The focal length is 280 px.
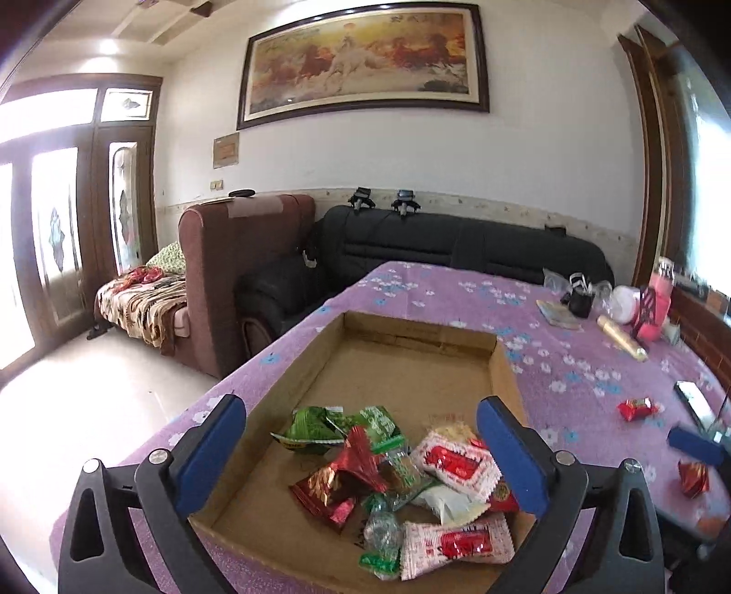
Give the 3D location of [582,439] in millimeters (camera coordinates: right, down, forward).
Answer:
(230, 129, 201)

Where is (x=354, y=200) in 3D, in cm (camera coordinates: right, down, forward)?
(-4.1, -72.6, 167.1)

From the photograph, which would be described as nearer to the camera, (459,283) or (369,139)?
(459,283)

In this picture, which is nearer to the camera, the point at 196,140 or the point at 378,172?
the point at 378,172

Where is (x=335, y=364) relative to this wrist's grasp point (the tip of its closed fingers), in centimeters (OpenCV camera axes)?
(-3.0, 2.2, 18.9)

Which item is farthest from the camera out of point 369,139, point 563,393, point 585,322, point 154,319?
point 369,139

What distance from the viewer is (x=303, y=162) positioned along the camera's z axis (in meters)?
1.805

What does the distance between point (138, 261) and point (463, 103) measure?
11.054 feet

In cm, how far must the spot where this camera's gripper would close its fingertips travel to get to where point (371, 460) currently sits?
6.7

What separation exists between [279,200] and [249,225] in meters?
0.302

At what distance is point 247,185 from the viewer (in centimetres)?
201.5

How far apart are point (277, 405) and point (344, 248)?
4.863 ft

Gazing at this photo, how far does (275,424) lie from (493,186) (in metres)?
1.793

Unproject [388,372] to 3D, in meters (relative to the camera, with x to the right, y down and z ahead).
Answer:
(0.030, 0.064, 0.310)

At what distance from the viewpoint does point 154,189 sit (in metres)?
2.340

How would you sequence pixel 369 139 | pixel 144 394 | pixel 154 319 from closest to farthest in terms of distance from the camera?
pixel 144 394, pixel 154 319, pixel 369 139

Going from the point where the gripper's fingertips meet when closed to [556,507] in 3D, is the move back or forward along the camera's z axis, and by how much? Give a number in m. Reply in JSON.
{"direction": "back", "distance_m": 0.086}

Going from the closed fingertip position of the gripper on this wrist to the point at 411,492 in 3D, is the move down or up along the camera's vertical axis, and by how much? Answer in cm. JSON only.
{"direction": "down", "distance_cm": 8.1}

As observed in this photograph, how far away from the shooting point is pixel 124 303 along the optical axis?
1.459 meters

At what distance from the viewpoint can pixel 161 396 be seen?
3.955ft

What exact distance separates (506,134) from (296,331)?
1.787 m

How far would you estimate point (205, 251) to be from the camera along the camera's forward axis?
3.542 feet

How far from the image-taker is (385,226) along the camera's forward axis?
1550 millimetres

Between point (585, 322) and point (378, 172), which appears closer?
point (585, 322)

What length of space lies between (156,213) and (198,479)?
3512 mm

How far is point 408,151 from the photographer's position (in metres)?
1.568

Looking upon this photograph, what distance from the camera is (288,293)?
130.9 cm
